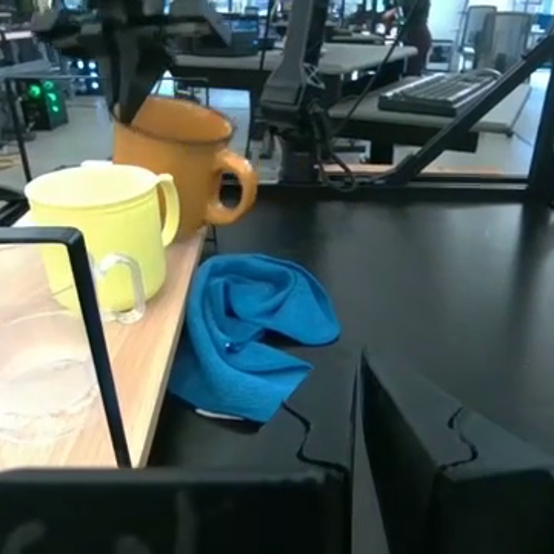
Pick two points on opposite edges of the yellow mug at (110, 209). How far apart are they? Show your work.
True size: about 10.2 cm
Edge pixels: (78, 167), (164, 281)
Apparent size = sqrt((164 - 78)^2 + (281 - 167)^2) = 143 px
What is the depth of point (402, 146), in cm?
95.5
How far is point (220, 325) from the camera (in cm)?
39.7
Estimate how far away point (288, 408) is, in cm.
7.3
